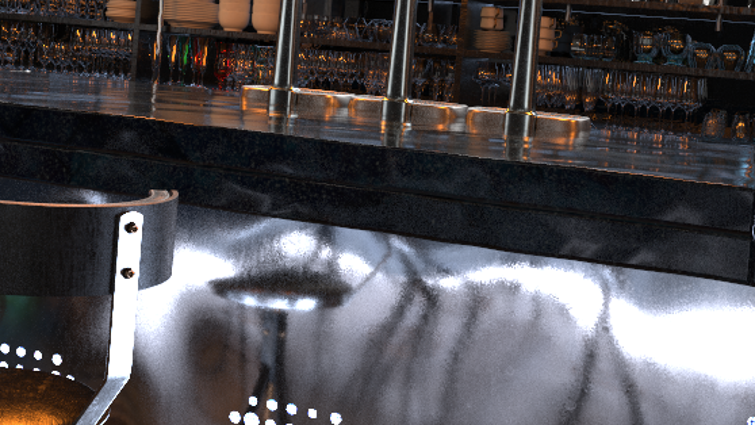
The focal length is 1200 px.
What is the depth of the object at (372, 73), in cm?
514.3
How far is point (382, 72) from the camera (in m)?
5.269
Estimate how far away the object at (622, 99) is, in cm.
484.6
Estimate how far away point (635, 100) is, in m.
4.883
